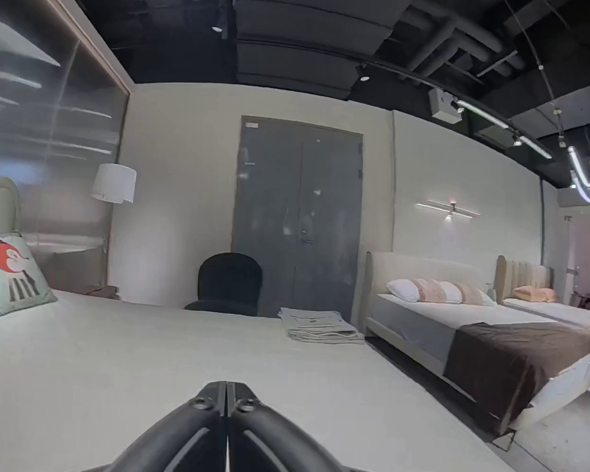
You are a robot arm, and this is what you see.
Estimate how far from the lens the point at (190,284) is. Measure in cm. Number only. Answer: 265.5
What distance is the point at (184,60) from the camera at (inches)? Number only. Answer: 109.0
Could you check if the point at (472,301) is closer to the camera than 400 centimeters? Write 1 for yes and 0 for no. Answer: 1
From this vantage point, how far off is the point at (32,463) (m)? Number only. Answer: 0.154
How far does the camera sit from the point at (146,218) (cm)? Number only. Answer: 257.3
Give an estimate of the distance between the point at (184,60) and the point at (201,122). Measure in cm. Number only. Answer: 95.3
